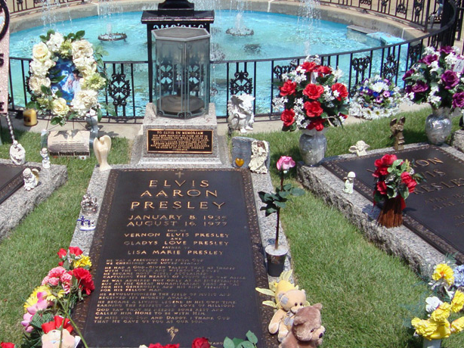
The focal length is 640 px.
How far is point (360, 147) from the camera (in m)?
7.910
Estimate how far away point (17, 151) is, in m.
7.887
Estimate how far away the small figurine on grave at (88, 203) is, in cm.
650.4
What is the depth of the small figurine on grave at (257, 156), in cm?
758.6
